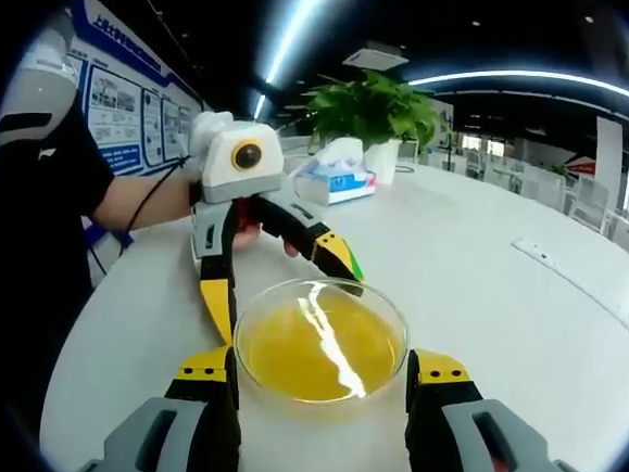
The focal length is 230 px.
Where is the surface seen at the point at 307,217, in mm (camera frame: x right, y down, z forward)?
(-6, -16, 197)

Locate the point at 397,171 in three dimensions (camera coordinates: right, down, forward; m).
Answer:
(0.324, -0.256, 0.847)

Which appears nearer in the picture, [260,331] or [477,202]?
[260,331]

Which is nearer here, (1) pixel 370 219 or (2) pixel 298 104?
(1) pixel 370 219

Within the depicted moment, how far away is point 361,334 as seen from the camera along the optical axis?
126mm

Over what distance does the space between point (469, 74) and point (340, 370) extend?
505.7 cm

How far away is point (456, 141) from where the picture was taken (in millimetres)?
4018

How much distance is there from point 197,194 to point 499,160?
4.737 m

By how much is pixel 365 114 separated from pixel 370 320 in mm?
487

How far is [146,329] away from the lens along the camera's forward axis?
13.9 centimetres

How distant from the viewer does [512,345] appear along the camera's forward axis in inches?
4.13

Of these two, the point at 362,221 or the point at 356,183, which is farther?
the point at 356,183

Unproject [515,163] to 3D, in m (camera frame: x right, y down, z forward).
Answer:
(3.491, -1.320, 2.732)

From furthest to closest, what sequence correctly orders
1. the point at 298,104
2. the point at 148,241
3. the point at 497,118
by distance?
the point at 298,104, the point at 497,118, the point at 148,241

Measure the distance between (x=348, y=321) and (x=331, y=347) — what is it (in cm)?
2.3

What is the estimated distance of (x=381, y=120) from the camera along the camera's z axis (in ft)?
1.530

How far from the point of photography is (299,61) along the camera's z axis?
359.3cm

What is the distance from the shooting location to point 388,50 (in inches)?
108.77

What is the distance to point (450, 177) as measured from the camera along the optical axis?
80.4 centimetres

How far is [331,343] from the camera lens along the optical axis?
0.399ft

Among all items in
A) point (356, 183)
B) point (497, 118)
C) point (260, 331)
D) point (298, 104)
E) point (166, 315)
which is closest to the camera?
point (260, 331)

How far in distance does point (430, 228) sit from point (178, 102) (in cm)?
475.9

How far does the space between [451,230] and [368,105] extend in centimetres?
34.8
